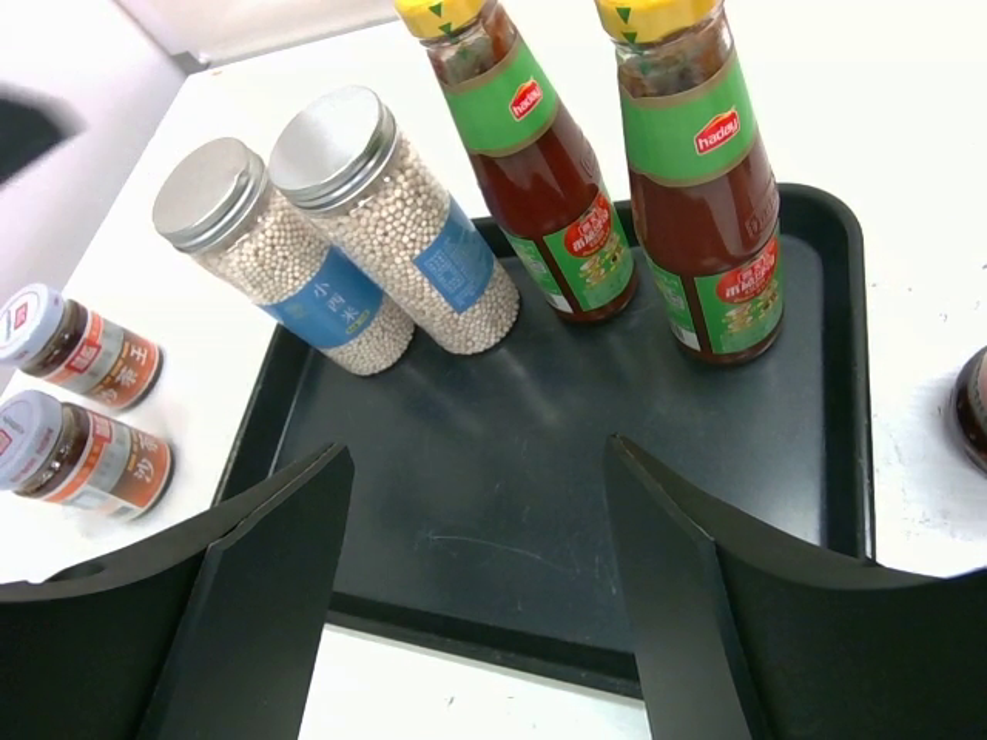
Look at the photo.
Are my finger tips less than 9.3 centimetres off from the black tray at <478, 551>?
No.
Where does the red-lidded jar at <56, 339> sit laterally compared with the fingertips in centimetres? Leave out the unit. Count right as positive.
-29.5
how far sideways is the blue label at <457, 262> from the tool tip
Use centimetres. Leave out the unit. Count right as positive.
-1.3
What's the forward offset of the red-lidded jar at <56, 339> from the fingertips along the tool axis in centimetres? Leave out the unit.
20.4
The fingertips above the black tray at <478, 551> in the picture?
Yes.
